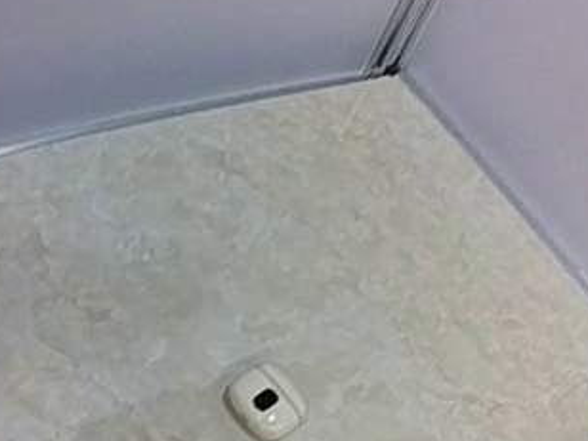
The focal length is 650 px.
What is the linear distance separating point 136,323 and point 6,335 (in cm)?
9.7

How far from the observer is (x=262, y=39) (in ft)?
2.29

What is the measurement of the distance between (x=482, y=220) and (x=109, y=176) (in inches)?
15.03

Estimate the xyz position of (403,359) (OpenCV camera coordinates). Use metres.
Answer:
(0.091, 0.116, 0.528)

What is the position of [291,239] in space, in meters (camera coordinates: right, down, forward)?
(-0.003, 0.017, 0.571)

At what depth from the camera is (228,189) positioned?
0.58 metres

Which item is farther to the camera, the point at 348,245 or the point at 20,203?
the point at 348,245

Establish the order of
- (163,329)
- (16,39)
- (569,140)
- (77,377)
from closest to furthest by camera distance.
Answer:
1. (77,377)
2. (163,329)
3. (16,39)
4. (569,140)

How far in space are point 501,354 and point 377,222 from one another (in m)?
0.17

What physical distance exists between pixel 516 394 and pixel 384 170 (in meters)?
0.26

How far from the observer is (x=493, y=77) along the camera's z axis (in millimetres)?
727

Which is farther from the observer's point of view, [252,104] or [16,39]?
[252,104]

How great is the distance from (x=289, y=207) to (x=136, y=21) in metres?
0.22

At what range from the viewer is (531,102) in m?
0.70

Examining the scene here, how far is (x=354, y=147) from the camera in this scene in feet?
2.24

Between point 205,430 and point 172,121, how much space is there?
0.31 meters

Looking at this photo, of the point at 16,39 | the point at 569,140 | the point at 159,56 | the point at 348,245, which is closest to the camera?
the point at 16,39

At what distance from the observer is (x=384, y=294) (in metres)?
0.56

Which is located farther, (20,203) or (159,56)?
(159,56)

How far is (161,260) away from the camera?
515mm

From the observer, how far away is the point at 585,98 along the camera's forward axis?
640mm

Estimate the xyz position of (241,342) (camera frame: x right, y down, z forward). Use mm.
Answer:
(-40, 93, 491)

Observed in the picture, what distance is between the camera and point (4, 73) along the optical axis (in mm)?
529
